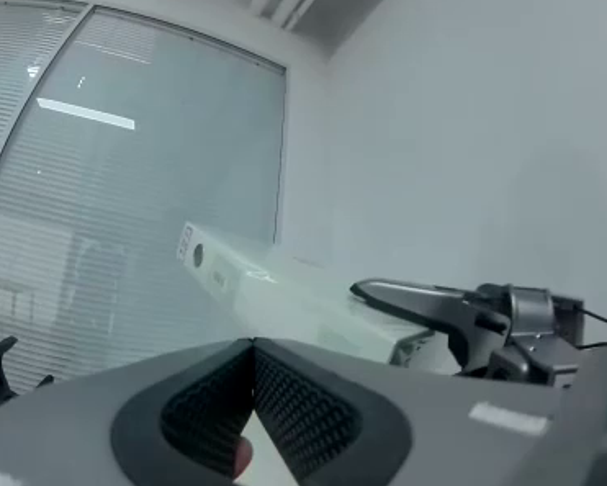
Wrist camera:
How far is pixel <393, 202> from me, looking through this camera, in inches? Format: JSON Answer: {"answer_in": 36}
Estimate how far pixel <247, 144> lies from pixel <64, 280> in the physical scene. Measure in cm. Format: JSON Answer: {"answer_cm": 89}
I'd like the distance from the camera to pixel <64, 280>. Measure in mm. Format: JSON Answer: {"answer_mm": 569}
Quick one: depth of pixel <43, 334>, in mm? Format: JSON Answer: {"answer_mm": 505}
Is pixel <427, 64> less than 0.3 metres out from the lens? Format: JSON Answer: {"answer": false}
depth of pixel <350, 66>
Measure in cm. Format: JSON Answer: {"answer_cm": 121}
